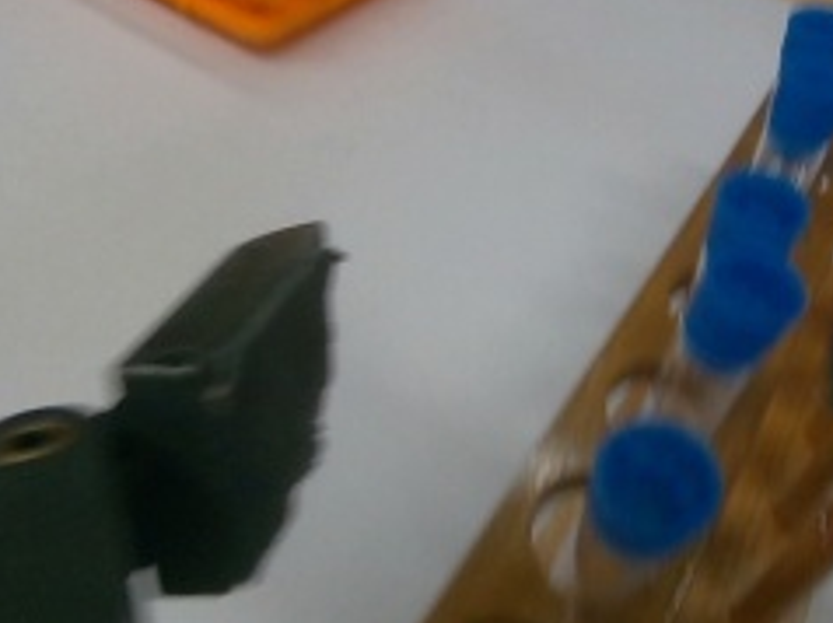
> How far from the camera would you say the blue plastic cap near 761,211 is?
~13.2 centimeters
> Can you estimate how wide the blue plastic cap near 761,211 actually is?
~1.6 centimeters
